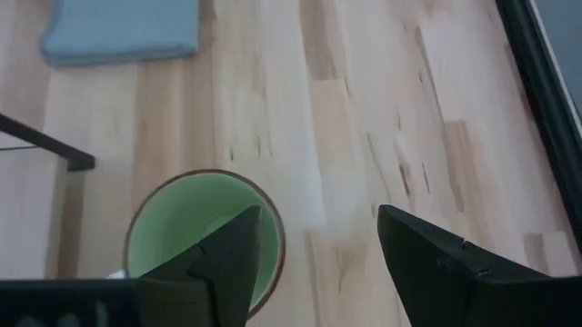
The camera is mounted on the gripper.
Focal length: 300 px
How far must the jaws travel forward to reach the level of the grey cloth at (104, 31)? 8.9 in
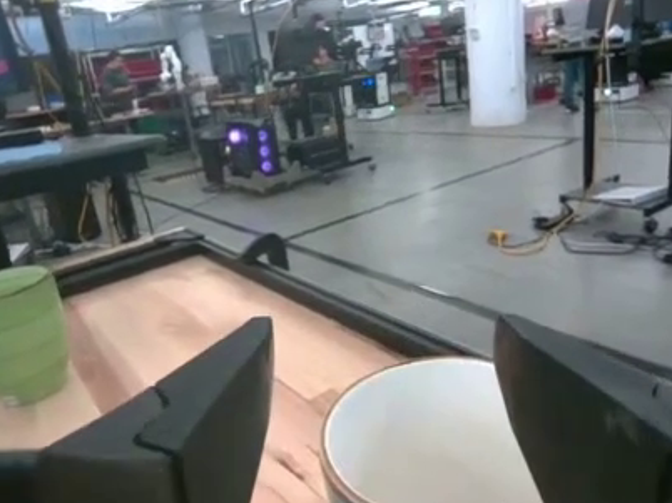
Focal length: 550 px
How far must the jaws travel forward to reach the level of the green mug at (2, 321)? 11.5 in
